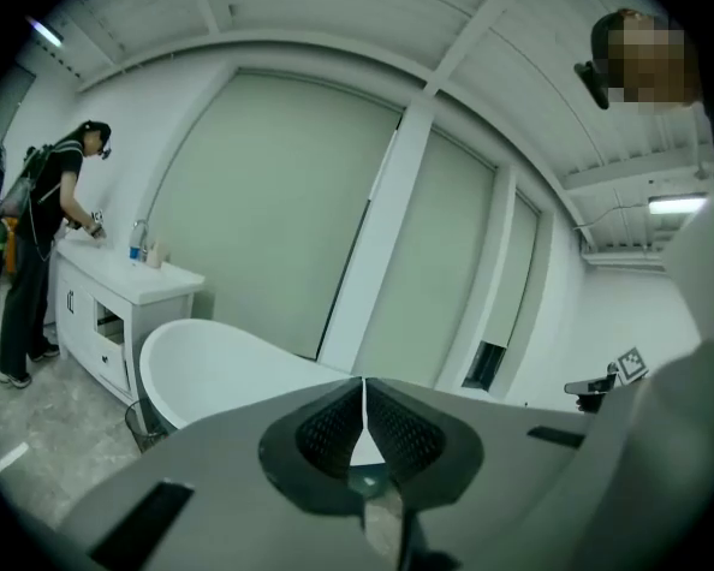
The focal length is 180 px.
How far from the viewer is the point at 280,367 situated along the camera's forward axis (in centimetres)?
94.5

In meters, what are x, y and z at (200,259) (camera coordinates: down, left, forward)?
(-0.177, 1.047, 0.999)

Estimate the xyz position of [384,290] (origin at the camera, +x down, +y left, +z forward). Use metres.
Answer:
(0.033, -0.183, 1.220)

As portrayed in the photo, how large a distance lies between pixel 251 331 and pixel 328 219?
897mm

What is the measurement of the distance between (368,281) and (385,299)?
23.5cm

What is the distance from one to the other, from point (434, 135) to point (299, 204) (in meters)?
1.266

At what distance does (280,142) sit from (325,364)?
1507mm

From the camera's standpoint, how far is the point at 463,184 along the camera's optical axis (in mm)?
1282

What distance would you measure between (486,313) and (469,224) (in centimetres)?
73.9

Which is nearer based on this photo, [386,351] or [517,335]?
[386,351]

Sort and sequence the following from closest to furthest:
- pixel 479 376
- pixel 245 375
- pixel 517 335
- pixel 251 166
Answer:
pixel 245 375
pixel 251 166
pixel 517 335
pixel 479 376

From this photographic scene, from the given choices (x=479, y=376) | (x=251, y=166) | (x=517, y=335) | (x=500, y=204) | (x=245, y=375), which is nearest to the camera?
(x=245, y=375)

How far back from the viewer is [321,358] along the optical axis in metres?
1.068

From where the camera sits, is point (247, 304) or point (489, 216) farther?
point (489, 216)

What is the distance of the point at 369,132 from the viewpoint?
1095 mm

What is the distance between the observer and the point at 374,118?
42.74 inches

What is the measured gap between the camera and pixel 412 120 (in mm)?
1035

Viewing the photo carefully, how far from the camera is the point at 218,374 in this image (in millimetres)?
716

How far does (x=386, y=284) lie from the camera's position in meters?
1.220

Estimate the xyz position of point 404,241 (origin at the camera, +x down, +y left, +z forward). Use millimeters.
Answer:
(-311, -330, 1221)

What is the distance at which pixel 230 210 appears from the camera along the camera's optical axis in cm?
100.5

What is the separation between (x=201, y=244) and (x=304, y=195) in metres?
0.768

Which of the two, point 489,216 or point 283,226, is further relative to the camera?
point 489,216
